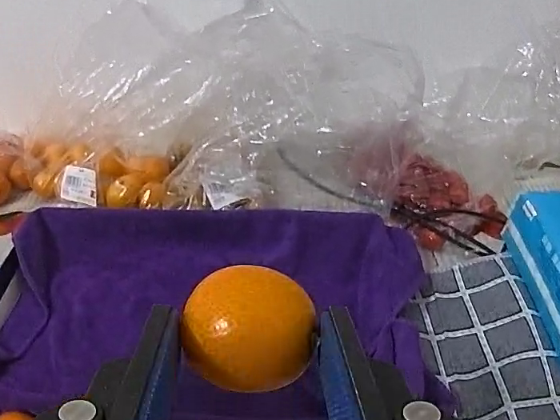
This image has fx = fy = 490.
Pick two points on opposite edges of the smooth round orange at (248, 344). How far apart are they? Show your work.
Physical size ≈ 3.1 cm
Endpoints: (248, 265), (248, 391)
Apparent size = 391 − 265 = 126 px
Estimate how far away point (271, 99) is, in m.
0.423
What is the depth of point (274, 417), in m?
0.303
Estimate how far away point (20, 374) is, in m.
0.331
